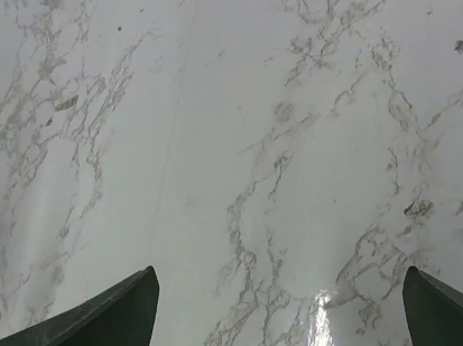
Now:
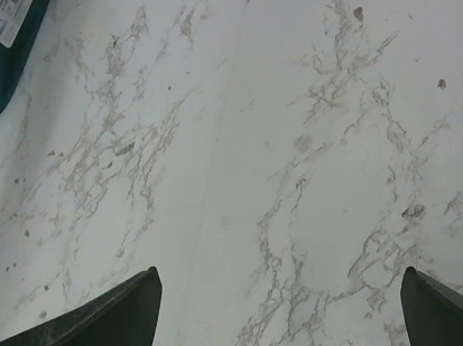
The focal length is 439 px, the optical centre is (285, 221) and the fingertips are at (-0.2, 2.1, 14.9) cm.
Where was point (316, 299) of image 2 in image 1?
[297, 307]
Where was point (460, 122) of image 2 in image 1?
out of view
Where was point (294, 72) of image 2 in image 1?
[273, 18]
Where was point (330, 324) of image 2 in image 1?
[313, 338]
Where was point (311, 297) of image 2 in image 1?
[291, 304]
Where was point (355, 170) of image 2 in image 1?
[348, 151]
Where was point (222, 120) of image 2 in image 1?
[184, 74]
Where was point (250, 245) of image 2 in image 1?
[219, 235]
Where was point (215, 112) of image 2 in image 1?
[176, 64]
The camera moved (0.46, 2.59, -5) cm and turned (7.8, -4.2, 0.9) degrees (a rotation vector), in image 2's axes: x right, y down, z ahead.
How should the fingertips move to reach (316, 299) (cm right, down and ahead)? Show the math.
In image 1: (297, 307)
Lens distortion: small
Without the rotation = (297, 307) rotated by (-7.8, 4.2, -0.9) degrees = (332, 371)
Shift in y = 371 − 299 = 72 px
Pixels from centre = 371 − 221 = 150 px
Depth = (focal length × move down − pixels from centre × move ahead) / shift = (439 × 2.59 − 150 × (-5)) / 72 = (1137.01 − (-750)) / 72 = 1887.01 / 72 = 26.2 cm
Right of the camera = (x − centre x) × depth / focal length = (316 − 285) × 26.2 / 439 = 1.9 cm
Down from the camera = (y − centre y) × depth / focal length = (299 − 221) × 26.2 / 439 = 4.7 cm
Offset = (right, down, depth) − fingertips = (1.9, 4.7, 26.2) − (-0.2, 2.1, 14.9) = (2.1, 2.6, 11.3) cm
Would the fingertips close on that exact spot? no
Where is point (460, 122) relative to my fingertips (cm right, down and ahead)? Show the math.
In image 1: out of view, so can't triangulate
Estimated depth ≈ 25.2 cm
Right of the camera = (x − centre x) × depth / focal length = (460 − 285) × 25.2 / 439 = 10.0 cm
Down from the camera = (y − centre y) × depth / focal length = (122 − 221) × 25.2 / 439 = -5.7 cm
Offset = (right, down, depth) − fingertips = (10.0, -5.7, 25.2) − (-0.2, 2.1, 14.9) = (10.2, -7.8, 10.3) cm
Would the fingertips close on that exact spot? no
